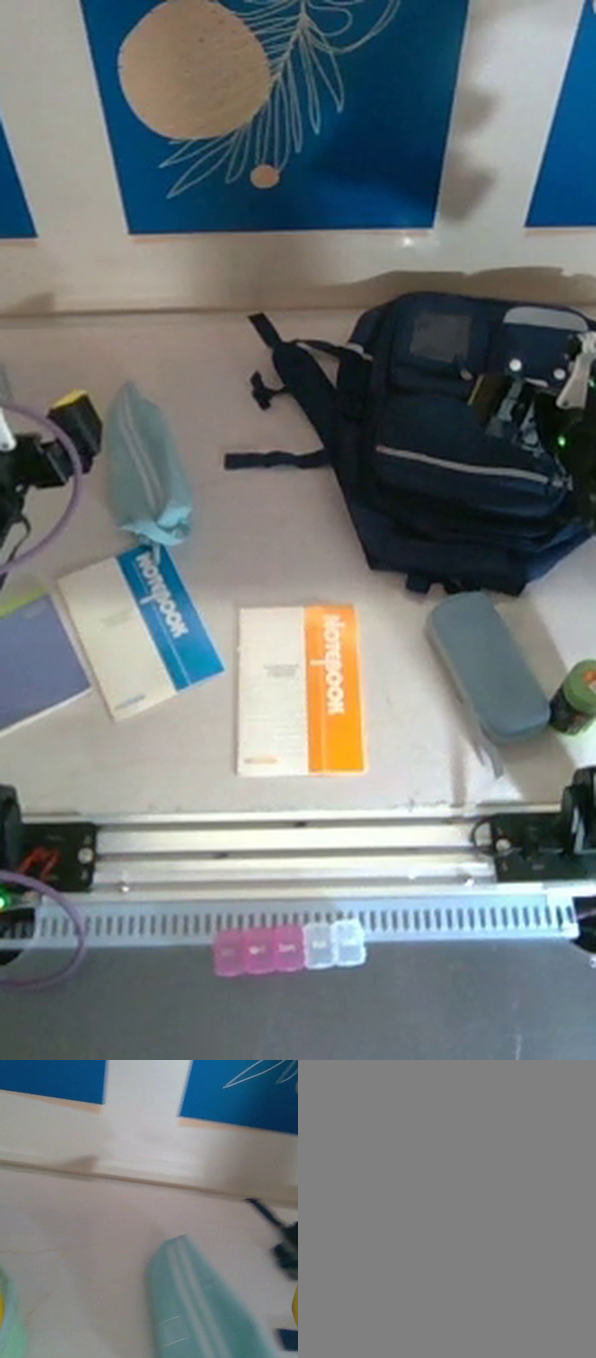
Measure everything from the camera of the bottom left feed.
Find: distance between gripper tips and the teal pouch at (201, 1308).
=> Roughly 0.229 meters.
